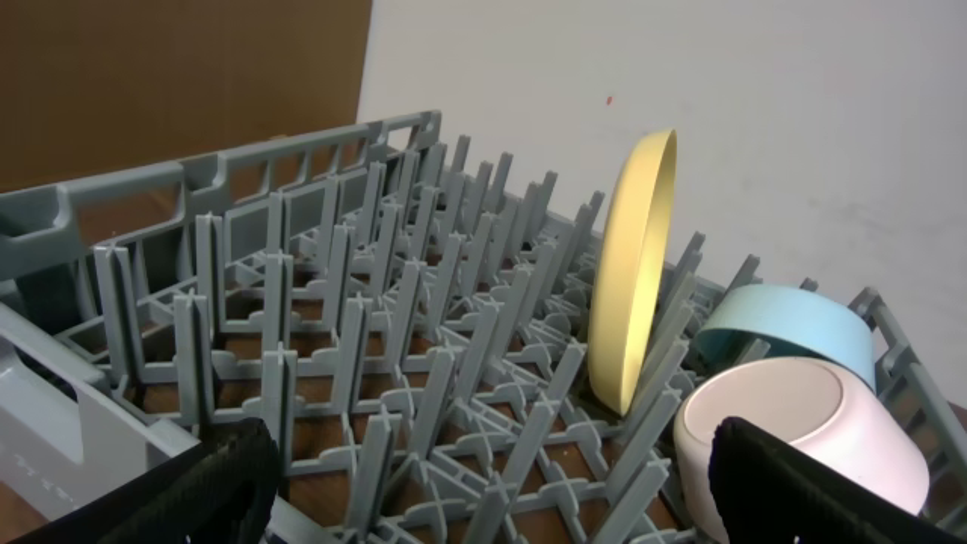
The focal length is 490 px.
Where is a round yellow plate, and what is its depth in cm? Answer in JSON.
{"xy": [639, 216], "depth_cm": 24.4}
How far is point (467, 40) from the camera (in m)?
0.611
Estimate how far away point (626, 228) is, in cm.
24.5
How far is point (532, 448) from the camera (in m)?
0.222
